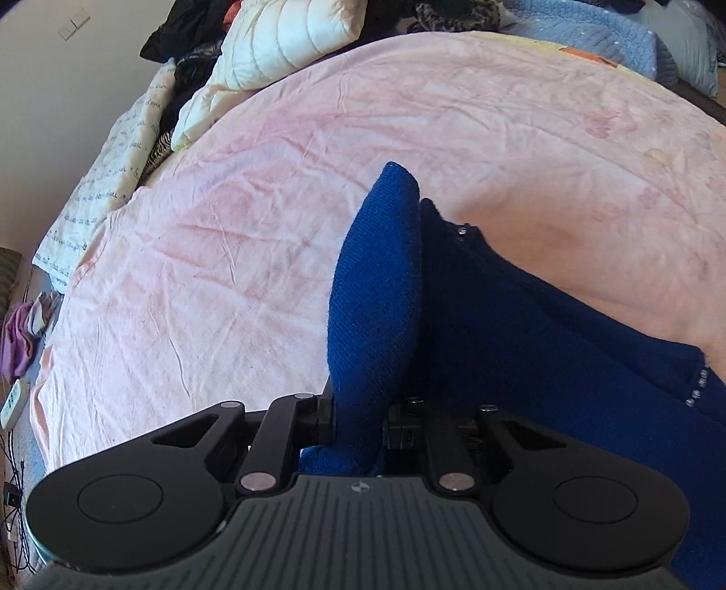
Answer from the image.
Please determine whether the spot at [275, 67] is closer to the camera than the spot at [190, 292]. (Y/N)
N
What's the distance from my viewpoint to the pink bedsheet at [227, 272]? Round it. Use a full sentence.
Measured from the camera, the pink bedsheet at [227, 272] is 12 in away.
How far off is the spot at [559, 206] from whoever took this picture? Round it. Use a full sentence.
The distance from the camera to the spot at [559, 206] is 8 in.
